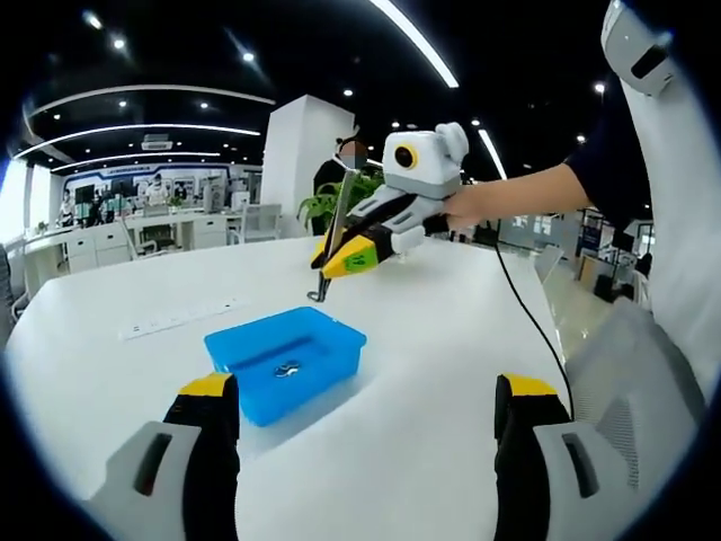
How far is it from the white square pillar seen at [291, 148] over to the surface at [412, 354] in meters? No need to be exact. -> Estimated: 3.3 m.
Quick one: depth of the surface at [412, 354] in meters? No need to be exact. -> 0.3 m, roughly.
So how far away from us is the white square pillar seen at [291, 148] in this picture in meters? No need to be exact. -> Approximately 2.9 m.
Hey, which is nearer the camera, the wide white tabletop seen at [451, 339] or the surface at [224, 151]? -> Should be the wide white tabletop seen at [451, 339].
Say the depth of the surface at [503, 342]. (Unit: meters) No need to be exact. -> Somewhere near 0.4 m.
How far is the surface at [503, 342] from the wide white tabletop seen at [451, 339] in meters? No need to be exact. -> Best guess: 0.1 m.
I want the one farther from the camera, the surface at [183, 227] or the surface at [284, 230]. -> The farther one is the surface at [284, 230].
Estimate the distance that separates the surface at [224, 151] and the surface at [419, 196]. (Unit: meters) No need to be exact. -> Around 6.2 m, point to point.
